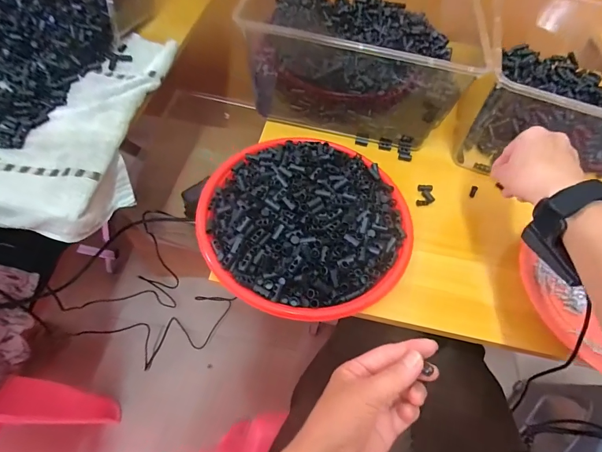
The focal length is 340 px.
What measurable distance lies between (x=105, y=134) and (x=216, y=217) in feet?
0.648

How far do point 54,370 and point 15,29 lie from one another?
0.638 meters

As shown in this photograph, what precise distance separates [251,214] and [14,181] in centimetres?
28.5

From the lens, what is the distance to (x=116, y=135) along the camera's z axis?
0.445 meters

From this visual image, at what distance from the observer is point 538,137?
1.140 ft

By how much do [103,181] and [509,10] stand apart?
90.7cm

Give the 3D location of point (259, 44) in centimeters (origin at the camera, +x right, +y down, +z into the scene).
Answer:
(-5.4, -23.6, 44.8)

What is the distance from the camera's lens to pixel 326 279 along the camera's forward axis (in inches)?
13.80

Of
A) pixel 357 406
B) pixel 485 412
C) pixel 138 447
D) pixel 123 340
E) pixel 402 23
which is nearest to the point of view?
pixel 357 406

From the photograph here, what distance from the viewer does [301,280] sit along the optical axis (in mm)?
341

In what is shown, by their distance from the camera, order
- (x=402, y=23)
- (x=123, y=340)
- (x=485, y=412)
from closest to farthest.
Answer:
1. (x=485, y=412)
2. (x=402, y=23)
3. (x=123, y=340)

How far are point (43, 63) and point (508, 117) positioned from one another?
687 millimetres

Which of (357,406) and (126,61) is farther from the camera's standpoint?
(126,61)

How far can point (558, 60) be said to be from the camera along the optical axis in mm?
567

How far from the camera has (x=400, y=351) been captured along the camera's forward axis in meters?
0.296

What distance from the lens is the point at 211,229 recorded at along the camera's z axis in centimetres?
36.6

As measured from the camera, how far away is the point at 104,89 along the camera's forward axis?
48.3cm

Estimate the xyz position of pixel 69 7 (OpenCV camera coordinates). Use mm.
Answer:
(-347, -326, 516)

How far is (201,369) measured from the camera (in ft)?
2.642

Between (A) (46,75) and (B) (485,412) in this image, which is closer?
(B) (485,412)

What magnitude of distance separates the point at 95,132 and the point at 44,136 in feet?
0.214

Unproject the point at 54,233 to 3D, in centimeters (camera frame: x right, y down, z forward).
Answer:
(-28.8, 0.8, 40.1)

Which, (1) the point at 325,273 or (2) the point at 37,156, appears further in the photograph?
(2) the point at 37,156
